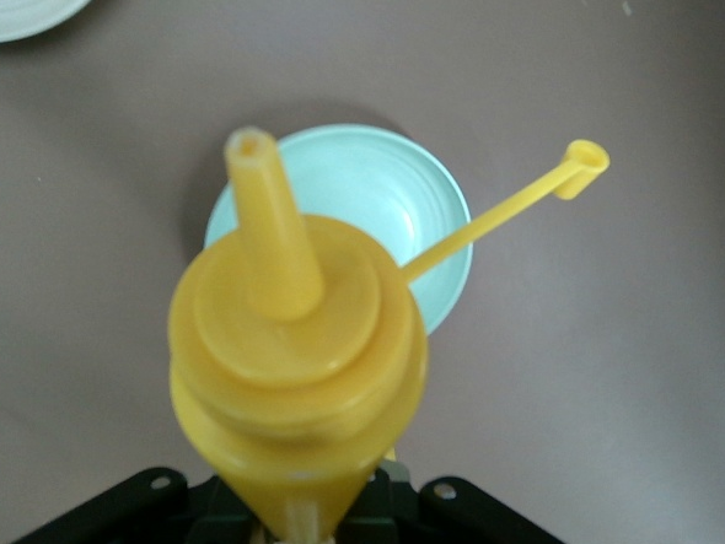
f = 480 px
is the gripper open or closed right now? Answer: it looks closed around the yellow bottle.
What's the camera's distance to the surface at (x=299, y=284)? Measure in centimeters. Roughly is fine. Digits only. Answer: 9
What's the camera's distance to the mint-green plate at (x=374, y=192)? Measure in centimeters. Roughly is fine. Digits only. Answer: 35
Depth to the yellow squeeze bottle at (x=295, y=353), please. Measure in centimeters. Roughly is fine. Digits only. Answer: 9
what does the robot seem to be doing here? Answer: moving a squeeze bottle, maybe to squirt something
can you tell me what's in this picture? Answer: a yellow squeeze bottle with a pointed nozzle is held by a black gripper above a grayish surface, with a pale mint-green dish below it and part of another at the top left corner.
